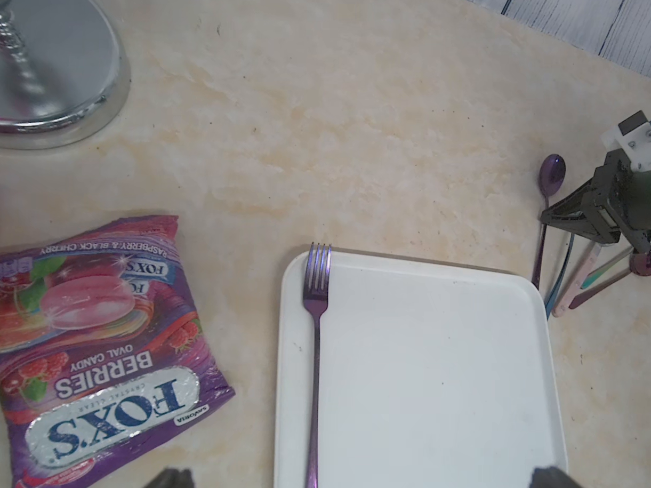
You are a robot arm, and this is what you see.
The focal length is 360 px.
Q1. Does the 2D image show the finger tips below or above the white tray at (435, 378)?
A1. Below

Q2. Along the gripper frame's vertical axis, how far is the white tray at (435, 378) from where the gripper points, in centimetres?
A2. Down 15.4 cm

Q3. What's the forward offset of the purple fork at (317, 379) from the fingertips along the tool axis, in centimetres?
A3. 16.8 cm

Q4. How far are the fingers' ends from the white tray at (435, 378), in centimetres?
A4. 26.8 cm

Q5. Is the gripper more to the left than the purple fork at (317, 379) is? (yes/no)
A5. No

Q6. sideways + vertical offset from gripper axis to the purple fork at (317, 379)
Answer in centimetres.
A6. Left 2.6 cm, down 12.2 cm

